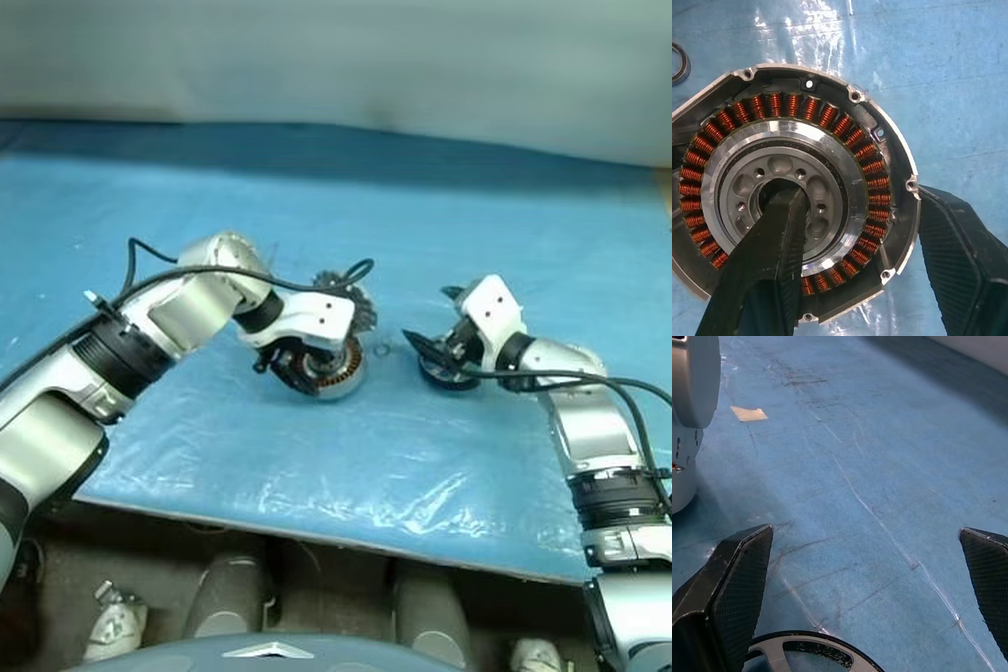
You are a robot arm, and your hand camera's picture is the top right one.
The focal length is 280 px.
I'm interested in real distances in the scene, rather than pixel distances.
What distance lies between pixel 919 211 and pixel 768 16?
11.3 cm

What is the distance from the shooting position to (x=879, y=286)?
0.324 ft

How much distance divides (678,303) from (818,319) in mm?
76

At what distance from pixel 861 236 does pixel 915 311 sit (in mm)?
69

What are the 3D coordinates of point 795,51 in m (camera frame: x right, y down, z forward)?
(-0.022, -0.056, 0.132)

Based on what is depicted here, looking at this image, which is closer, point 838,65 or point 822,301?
point 822,301

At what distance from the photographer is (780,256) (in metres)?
0.063

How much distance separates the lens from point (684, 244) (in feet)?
0.340

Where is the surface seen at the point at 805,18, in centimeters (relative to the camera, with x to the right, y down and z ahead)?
(-1.7, -7.2, 13.3)

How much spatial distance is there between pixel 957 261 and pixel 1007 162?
0.334ft

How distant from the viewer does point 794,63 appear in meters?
0.132

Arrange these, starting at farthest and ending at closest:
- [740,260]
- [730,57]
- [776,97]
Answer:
[730,57], [776,97], [740,260]

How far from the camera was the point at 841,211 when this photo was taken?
101mm

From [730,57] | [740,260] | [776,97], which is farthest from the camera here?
[730,57]

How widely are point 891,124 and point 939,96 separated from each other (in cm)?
5.8

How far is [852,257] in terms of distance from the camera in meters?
0.104

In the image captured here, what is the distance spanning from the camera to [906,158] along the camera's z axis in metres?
0.099

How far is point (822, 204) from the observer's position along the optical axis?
103 mm

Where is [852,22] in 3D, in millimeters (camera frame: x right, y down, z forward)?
(6, -71, 136)

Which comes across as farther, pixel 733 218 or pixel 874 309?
pixel 874 309

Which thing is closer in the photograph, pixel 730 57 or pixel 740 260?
pixel 740 260

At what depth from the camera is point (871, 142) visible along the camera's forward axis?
3.79 inches

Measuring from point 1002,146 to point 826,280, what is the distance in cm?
11.3
